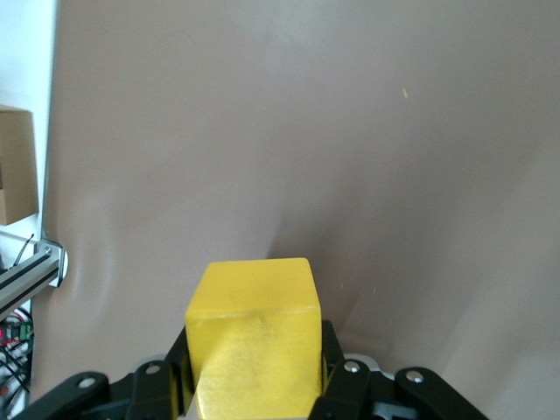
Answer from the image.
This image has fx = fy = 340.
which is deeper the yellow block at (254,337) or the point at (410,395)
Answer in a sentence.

Of the yellow block at (254,337) and the point at (410,395), the more remote from the camera is the yellow block at (254,337).

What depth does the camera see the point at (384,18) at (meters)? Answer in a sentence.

The distance between the lens and the point at (384,18) is 0.334 meters.

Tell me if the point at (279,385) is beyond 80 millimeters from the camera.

yes

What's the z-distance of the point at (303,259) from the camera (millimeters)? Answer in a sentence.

From the viewpoint of this photo, the point at (303,259) is 167 millimeters away.

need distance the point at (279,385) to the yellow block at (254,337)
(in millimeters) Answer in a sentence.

Going straight from the point at (279,385) to the yellow block at (254,337) covers 23 millimeters.

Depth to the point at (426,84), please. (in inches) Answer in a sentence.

Looking through the camera, the point at (426,84) is about 13.8 inches away.

